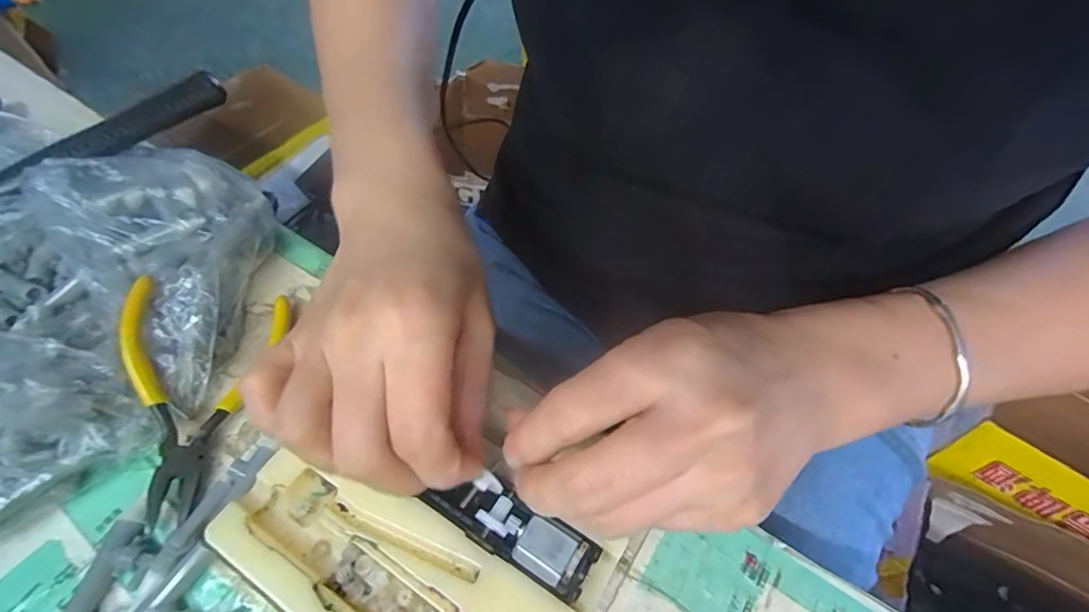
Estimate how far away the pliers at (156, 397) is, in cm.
23.4
